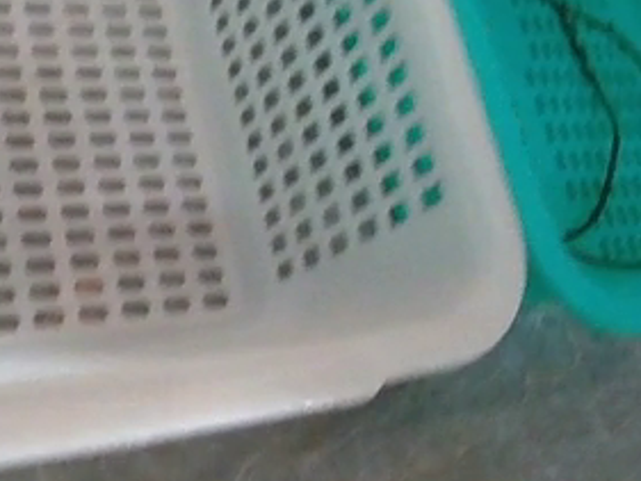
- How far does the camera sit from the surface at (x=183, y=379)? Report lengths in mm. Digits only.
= 206
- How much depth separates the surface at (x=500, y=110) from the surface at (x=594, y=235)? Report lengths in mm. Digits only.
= 150
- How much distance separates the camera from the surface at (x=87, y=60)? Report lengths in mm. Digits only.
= 337
